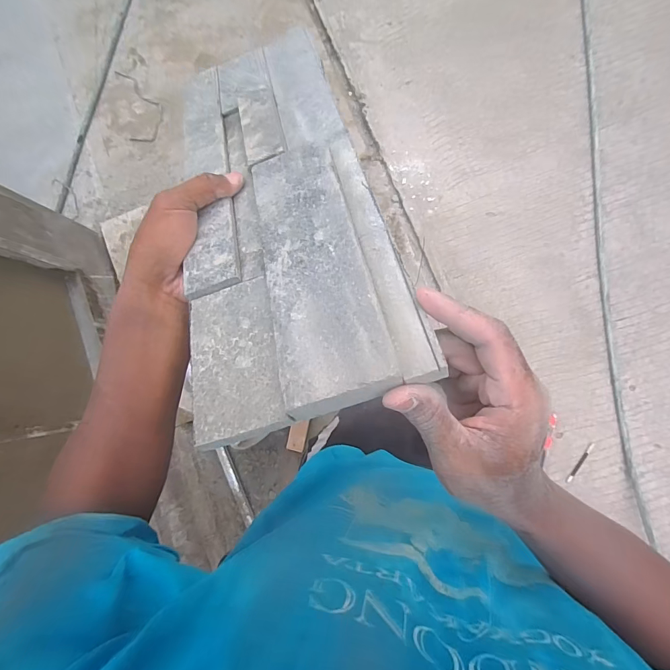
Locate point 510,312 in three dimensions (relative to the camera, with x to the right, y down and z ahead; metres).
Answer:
(0.566, -0.073, 1.242)

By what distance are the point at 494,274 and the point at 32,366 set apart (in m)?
1.329

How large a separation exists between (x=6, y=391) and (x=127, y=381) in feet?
2.752

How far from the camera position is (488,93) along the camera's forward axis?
1.321 meters

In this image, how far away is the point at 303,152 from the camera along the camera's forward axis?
11.05 inches

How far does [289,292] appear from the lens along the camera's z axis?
22.4 cm

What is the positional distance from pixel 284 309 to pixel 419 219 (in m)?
1.226

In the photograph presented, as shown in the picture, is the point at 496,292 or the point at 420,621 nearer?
the point at 420,621

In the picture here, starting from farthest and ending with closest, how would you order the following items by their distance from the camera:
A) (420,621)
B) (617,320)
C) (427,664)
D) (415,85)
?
(415,85) > (617,320) > (420,621) > (427,664)

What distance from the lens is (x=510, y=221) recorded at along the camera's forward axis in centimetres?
127.2

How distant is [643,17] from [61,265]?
2021mm

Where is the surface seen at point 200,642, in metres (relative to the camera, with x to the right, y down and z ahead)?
(-0.061, 0.140, 0.175)

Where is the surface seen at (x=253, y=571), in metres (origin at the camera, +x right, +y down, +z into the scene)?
(-0.047, 0.138, 0.225)

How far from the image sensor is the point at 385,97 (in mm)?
1392

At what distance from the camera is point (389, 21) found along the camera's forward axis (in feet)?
4.643

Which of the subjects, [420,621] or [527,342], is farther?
[527,342]

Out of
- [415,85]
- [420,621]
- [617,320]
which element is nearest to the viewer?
[420,621]

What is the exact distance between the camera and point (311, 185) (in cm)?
26.3

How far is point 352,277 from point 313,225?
5.2 centimetres

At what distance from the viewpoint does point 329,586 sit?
0.680 feet

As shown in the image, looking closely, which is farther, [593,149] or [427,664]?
[593,149]

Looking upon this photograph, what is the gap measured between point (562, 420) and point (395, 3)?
1574 millimetres

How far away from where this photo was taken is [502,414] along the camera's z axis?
20.0 cm
